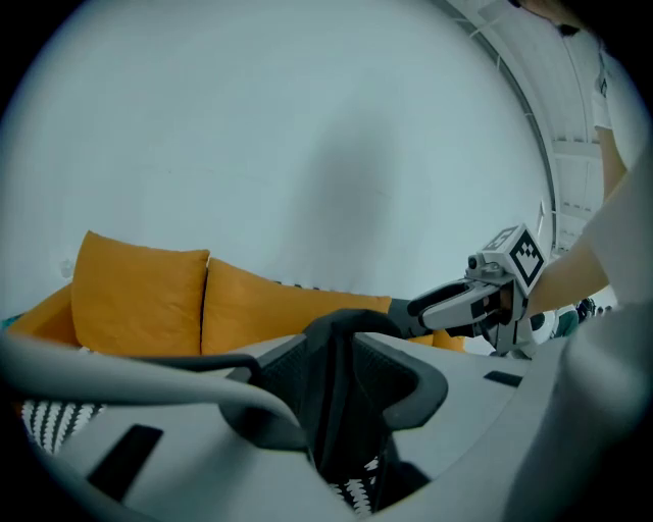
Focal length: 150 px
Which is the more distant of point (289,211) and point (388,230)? point (388,230)
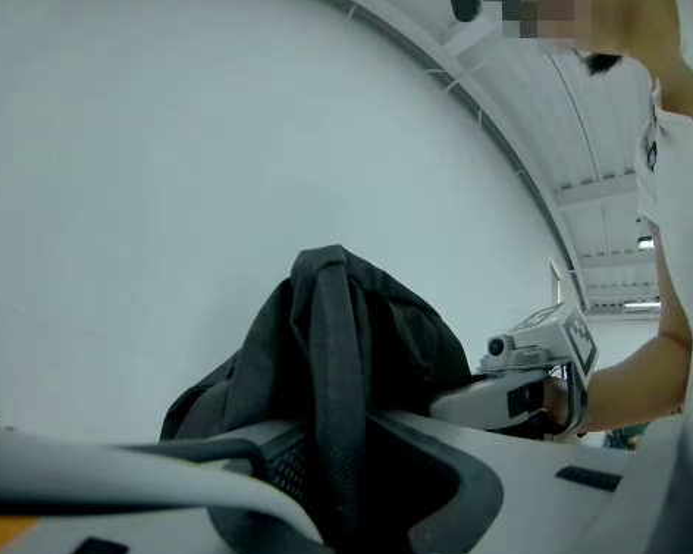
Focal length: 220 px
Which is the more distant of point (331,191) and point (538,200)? point (538,200)
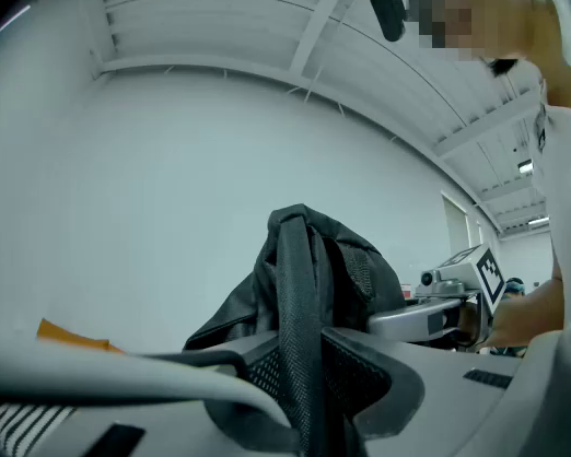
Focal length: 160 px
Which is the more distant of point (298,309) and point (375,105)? point (375,105)
